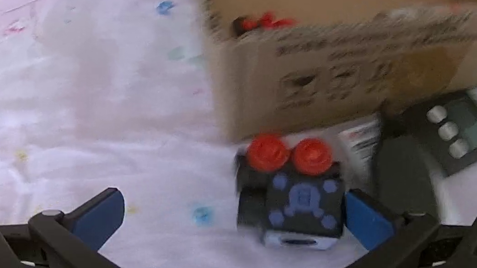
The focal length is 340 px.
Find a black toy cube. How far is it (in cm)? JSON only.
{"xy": [292, 192], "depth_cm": 13.7}
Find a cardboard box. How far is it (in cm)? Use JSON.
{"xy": [452, 23], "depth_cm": 15.0}
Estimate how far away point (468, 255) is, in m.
0.063
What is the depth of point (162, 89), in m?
0.217
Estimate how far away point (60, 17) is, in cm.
26.5
